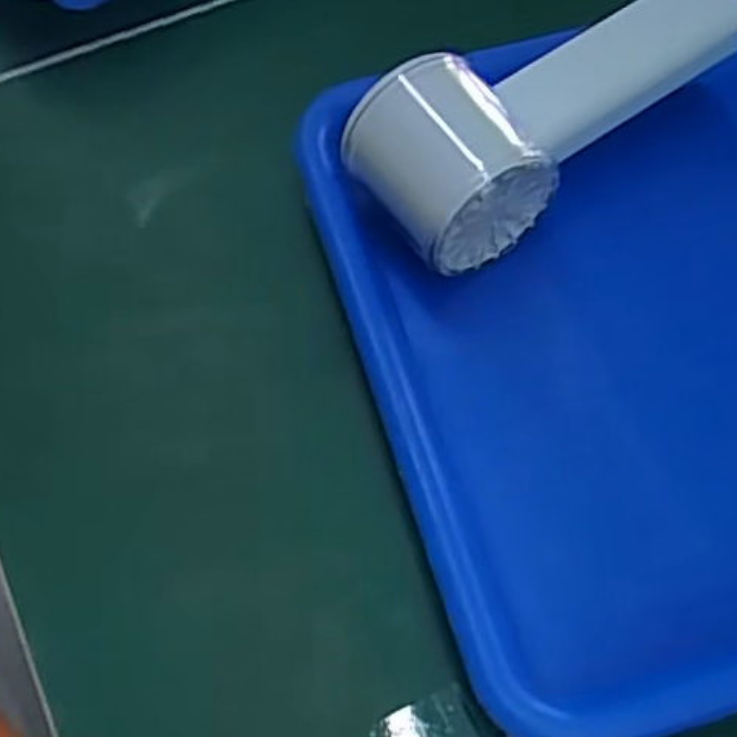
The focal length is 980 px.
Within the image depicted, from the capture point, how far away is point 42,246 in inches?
14.83

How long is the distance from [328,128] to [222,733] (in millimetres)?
217

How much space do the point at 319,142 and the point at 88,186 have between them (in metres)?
0.10

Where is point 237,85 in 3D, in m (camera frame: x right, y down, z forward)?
(-0.057, -0.124, 0.431)

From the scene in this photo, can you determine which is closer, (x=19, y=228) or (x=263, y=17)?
(x=19, y=228)

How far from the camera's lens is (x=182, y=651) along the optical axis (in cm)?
31.2

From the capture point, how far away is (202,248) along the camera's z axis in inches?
15.05

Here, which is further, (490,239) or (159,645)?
(490,239)

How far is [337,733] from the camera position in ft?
0.97

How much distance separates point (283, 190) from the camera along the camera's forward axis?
0.40 m

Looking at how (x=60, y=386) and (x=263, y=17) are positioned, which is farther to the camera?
(x=263, y=17)

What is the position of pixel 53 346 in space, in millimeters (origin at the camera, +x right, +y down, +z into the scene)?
(-114, -8, 356)

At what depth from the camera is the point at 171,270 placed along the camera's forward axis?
376 millimetres

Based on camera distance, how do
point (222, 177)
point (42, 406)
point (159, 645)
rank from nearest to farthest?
point (159, 645)
point (42, 406)
point (222, 177)

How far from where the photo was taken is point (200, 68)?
43.0 centimetres

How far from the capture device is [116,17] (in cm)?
42.7

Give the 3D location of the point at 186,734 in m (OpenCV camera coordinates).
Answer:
(-0.055, 0.111, 0.296)

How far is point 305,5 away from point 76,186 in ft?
0.47

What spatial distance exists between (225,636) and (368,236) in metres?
0.15

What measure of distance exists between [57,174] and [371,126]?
0.458ft

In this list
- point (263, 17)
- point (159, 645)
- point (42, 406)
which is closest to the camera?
point (159, 645)

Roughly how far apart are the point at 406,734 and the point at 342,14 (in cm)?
32.6

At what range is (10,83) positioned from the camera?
42.3 cm
